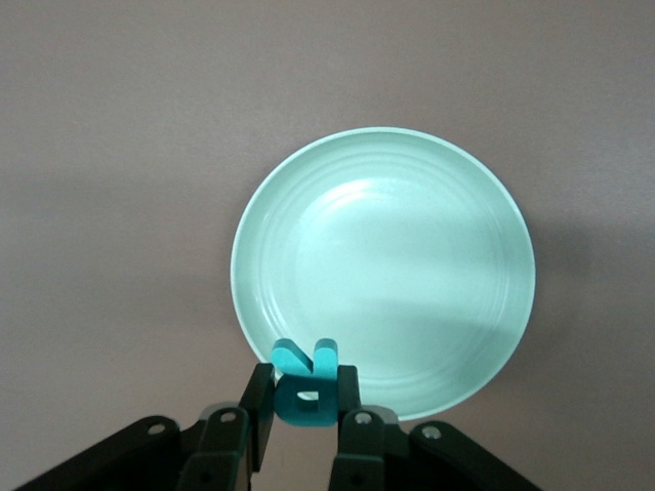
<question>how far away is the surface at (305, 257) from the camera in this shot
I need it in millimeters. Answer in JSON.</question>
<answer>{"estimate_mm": 290}</answer>
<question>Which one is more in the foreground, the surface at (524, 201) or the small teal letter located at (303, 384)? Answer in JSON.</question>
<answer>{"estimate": "small teal letter located at (303, 384)"}</answer>
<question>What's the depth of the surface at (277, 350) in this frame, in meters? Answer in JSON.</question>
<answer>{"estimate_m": 0.144}</answer>
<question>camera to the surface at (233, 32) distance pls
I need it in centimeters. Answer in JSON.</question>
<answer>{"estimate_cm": 27.9}</answer>
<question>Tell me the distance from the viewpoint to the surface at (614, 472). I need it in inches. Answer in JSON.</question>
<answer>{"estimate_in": 11.2}</answer>
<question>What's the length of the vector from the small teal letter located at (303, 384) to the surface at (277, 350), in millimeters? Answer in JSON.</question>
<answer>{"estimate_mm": 16}</answer>
